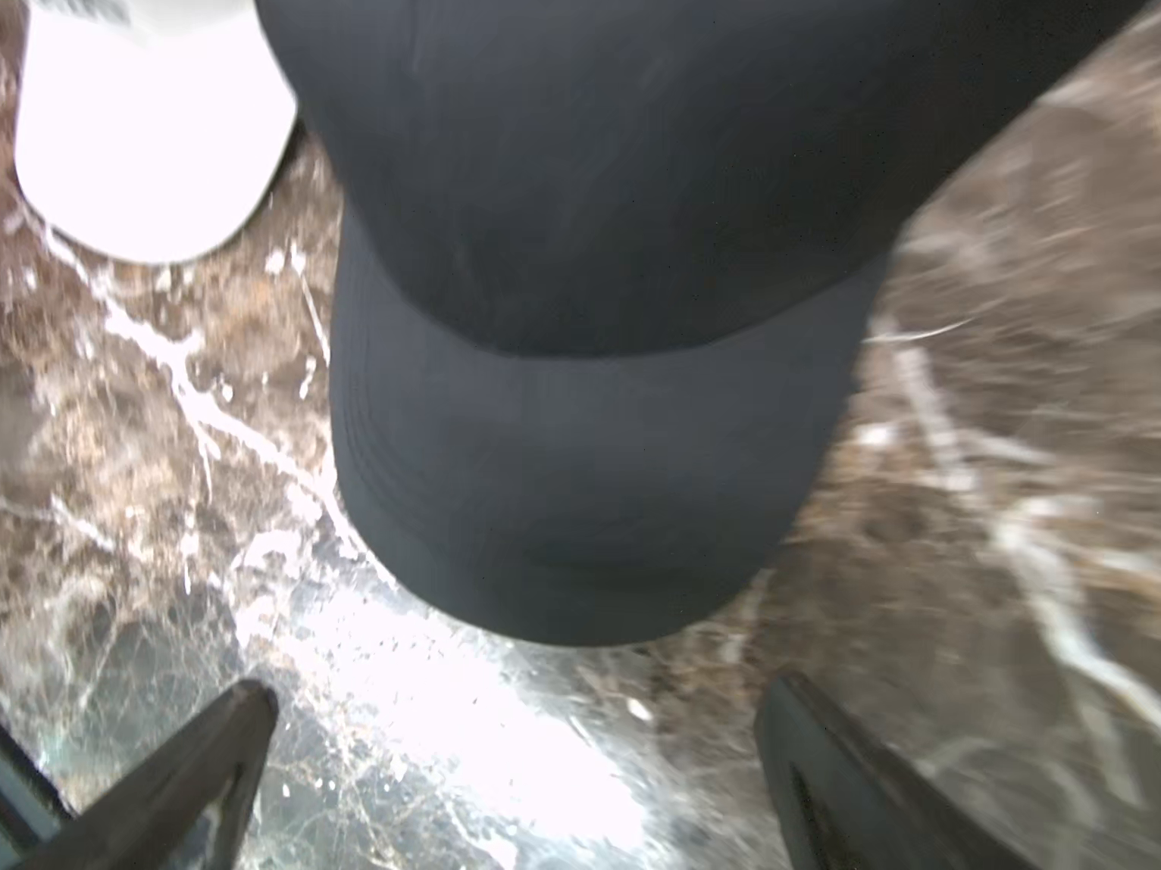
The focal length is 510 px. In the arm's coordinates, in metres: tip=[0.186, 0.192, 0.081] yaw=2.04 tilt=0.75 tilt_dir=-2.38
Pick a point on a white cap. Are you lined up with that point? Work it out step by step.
White cap: at (155, 107)
Spot straight below the gripper: (573, 647)
Gap right in the image ~ -0.192 m
Gap up in the image ~ 0.213 m
Image right, in the arm's axes = (cos(yaw), sin(yaw)) = (cos(2.04), sin(2.04)) = (-0.452, 0.892)
Image up, in the arm's axes = (-sin(yaw), cos(yaw)) = (-0.892, -0.452)
Move = gap right * image right + gap up * image up = -0.192 * (-0.452, 0.892) + 0.213 * (-0.892, -0.452) = (-0.103, -0.268) m
New position = tip + move = (0.186, 0.192) + (-0.103, -0.268) = (0.083, -0.076) m
Distance to move = sqrt((-0.103)**2 + (-0.268)**2) = 0.287 m
Lined up (within 0.02 m)? 0.287 >= 0.02, so no
